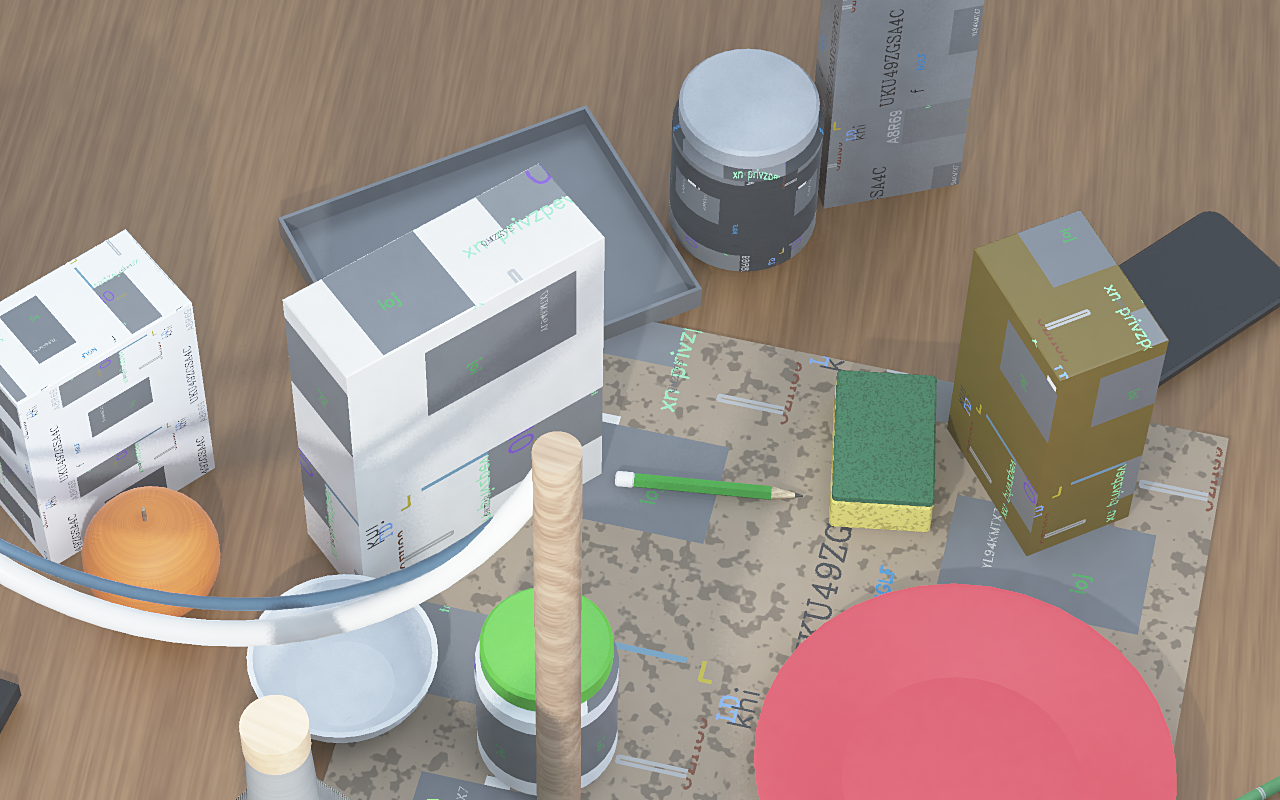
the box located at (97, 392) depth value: 1.86m
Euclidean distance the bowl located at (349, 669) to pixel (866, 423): 0.31m
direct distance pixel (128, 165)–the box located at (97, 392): 0.28m
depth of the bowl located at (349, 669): 1.91m
